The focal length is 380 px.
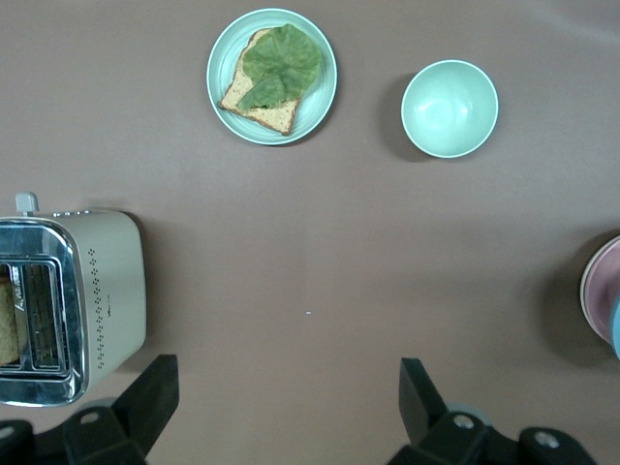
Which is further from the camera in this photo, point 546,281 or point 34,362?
point 546,281

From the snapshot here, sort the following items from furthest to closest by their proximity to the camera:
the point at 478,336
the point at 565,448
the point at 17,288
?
the point at 478,336
the point at 17,288
the point at 565,448

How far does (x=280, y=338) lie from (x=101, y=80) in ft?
1.689

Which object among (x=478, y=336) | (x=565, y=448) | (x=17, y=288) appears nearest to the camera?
(x=565, y=448)

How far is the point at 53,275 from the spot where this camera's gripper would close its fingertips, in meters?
0.432

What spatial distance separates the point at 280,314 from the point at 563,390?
49.0 centimetres

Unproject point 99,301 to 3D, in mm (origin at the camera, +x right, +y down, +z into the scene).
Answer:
(-288, 88, 502)

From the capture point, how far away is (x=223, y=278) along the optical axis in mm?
633

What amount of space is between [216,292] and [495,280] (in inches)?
18.15

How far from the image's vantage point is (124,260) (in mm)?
563

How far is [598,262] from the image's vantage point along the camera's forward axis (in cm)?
55.2

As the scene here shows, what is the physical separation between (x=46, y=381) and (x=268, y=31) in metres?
0.575

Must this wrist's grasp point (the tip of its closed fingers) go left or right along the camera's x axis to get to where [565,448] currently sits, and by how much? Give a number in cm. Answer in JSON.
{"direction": "right", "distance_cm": 7.2}

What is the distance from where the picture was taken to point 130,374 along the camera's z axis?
66.5 cm

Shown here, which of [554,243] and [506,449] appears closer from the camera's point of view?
[506,449]

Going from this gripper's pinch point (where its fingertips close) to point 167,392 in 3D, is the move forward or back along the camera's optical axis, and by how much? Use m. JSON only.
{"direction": "back", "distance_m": 0.024}

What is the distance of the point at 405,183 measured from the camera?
23.42 inches

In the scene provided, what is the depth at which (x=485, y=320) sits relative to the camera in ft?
2.016

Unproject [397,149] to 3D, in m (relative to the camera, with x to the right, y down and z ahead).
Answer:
(0.133, -0.137, 0.589)

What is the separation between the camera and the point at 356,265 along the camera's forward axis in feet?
2.020

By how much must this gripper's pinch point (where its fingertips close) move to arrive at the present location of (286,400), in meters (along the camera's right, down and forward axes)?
(-0.036, 0.224, 0.490)

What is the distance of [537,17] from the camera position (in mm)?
553

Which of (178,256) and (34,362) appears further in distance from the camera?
(178,256)

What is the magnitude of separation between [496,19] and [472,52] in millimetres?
57

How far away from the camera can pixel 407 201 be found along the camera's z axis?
598 millimetres

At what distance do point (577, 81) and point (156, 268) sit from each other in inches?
28.71

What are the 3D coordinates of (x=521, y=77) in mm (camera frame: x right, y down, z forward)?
(316, -242, 564)
